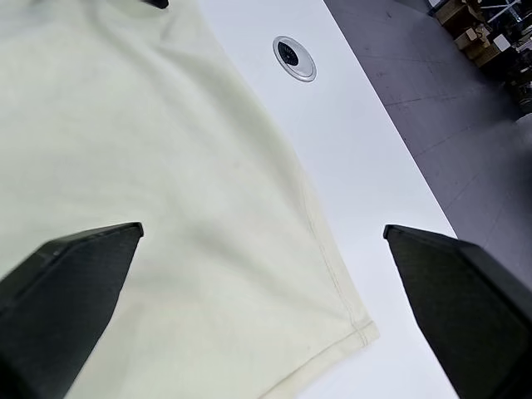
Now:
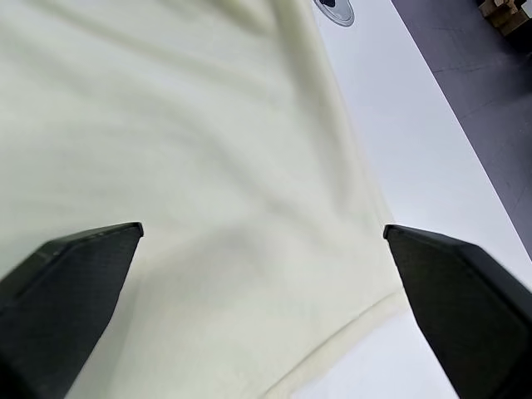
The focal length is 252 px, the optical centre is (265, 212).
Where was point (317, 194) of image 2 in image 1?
[271, 239]
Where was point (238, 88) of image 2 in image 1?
[202, 146]
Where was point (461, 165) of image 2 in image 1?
[415, 203]
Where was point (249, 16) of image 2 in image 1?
[216, 80]
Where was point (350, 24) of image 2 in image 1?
[312, 79]
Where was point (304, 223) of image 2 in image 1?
[257, 266]
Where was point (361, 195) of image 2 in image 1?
[313, 237]
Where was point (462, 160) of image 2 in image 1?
[416, 198]
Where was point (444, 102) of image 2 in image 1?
[401, 145]
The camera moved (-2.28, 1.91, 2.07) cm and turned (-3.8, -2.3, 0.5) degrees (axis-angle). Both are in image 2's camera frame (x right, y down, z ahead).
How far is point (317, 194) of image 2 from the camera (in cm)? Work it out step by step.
Same point in image 1: (271, 239)
Lens distortion: small
Without the rotation = (271, 239) rotated by (3.8, 2.3, -0.5) degrees = (281, 222)
Disparity in x = 281 - 317 = -36 px
Pixels from centre = 281 - 265 = 16 px
Depth = (focal length * move right - pixels from centre * move ahead) / disparity = (252 * (-2.28) - 16 * 2.07) / (-36) = (-574.56 - 33.12) / (-36) = -607.68 / (-36) = 16.9 cm
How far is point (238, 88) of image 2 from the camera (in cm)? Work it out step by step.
Same point in image 1: (202, 146)
Lens distortion: small
Without the rotation = (202, 146) rotated by (3.8, 2.3, -0.5) degrees = (211, 129)
Disparity in y = 129 - 88 = 41 px
Pixels from centre = 129 - 212 = -83 px
Depth = (focal length * move down - pixels from centre * move ahead) / disparity = (252 * 1.91 - (-83) * 2.07) / 41 = (481.32 - (-171.81)) / 41 = 653.13 / 41 = 15.9 cm
